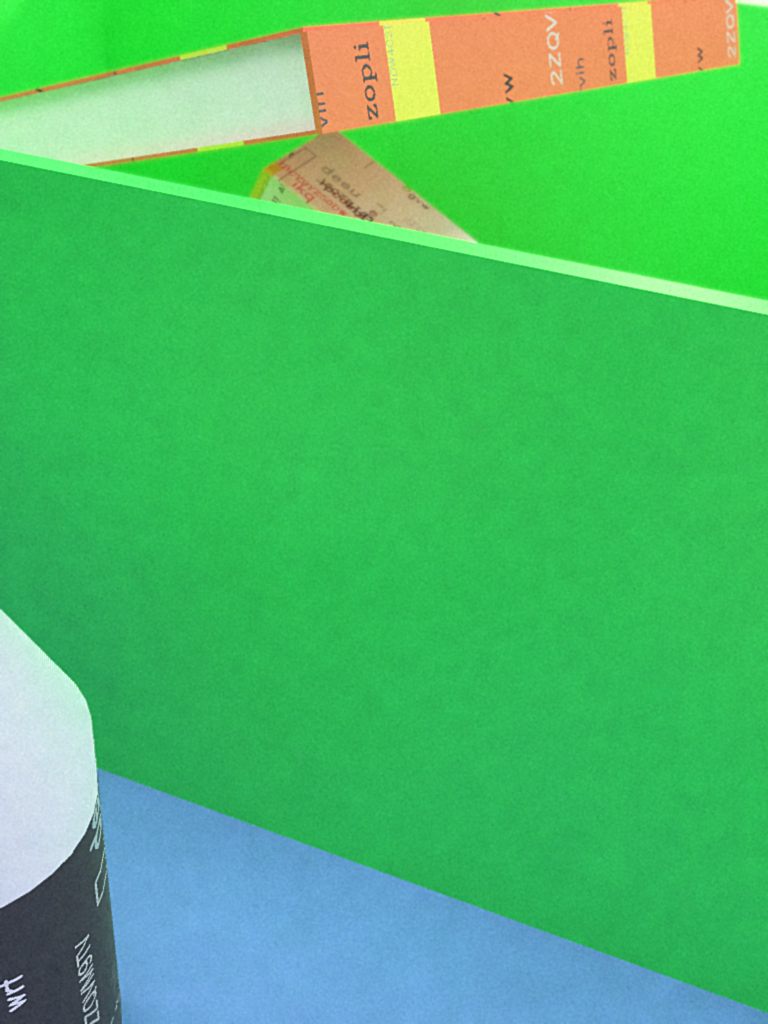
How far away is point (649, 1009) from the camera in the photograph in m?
0.281

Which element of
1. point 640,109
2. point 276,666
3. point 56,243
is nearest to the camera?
point 56,243

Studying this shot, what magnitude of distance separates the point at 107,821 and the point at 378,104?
196 millimetres

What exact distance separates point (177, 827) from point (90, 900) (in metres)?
0.103

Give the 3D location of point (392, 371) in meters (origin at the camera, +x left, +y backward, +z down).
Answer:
(-0.002, -0.233, -0.027)

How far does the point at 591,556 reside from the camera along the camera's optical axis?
0.777 feet

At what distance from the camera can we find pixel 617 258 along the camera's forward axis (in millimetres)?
510

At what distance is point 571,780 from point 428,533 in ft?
0.222

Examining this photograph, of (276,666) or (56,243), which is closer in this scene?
(56,243)

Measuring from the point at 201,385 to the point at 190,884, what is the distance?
0.433 feet

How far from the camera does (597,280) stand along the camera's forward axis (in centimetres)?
20.8

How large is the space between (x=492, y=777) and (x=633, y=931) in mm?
52

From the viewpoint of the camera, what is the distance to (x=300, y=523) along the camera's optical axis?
0.261 meters

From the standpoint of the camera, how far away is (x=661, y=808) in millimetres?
263

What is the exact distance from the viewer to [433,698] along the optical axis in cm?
27.2

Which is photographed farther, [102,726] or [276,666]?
[102,726]

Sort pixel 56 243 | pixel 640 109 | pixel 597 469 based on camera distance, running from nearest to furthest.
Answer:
pixel 597 469, pixel 56 243, pixel 640 109

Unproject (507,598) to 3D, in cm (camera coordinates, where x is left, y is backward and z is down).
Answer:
(-2.6, -25.0, 1.8)

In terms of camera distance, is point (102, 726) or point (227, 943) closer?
point (227, 943)

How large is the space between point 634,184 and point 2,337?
30.8 centimetres

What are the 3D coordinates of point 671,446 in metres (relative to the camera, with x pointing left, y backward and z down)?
(-0.053, -0.218, -0.012)

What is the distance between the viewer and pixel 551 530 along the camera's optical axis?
0.779 feet

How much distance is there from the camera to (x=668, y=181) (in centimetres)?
48.6
